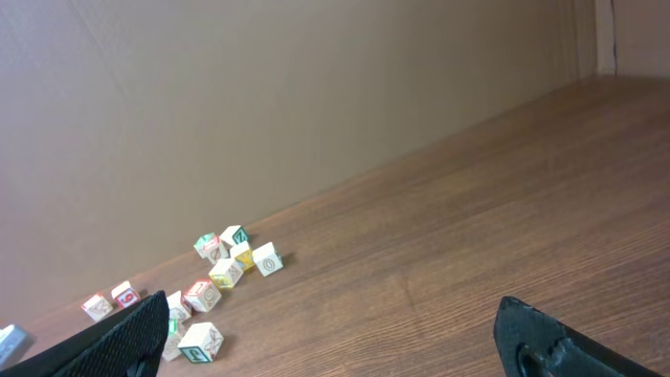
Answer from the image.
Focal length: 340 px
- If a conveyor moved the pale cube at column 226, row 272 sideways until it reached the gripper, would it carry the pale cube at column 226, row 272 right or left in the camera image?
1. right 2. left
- 1. right
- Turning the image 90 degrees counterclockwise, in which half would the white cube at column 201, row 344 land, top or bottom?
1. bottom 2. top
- 1. bottom
